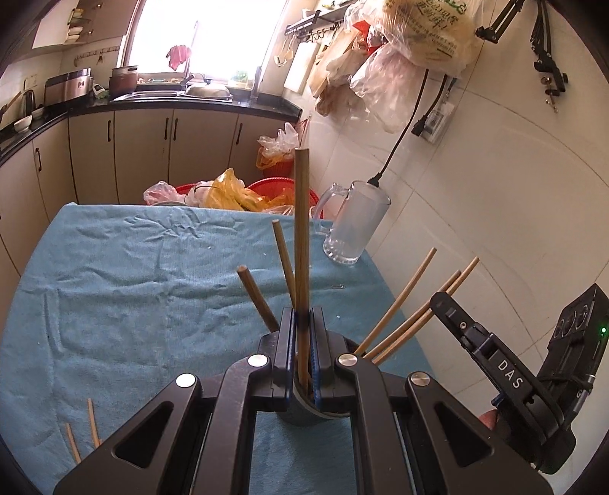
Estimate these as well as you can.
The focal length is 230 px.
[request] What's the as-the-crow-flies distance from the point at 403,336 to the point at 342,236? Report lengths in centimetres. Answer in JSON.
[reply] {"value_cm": 27.4}
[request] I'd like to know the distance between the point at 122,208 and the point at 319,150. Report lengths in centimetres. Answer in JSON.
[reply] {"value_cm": 82.7}
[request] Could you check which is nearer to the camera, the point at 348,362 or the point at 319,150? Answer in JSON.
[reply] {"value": "point at 348,362"}
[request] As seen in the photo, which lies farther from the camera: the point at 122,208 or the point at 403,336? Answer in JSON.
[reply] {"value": "point at 122,208"}
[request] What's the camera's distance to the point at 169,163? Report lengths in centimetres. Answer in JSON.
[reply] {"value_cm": 113.1}
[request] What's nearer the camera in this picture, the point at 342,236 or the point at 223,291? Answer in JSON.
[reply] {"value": "point at 223,291"}
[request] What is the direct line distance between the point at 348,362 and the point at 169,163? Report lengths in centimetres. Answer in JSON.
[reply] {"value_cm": 143.7}
